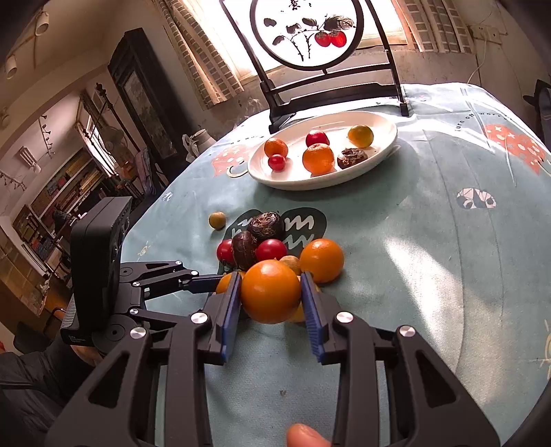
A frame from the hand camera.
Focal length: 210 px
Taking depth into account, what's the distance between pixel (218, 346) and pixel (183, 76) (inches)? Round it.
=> 70 inches
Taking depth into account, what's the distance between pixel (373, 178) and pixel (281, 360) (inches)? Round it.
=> 9 inches
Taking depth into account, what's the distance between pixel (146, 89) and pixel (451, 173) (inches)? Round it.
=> 72 inches
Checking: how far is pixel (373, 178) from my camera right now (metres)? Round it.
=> 0.24 metres
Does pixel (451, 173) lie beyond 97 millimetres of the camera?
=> yes
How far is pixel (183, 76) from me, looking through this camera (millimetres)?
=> 1222 millimetres
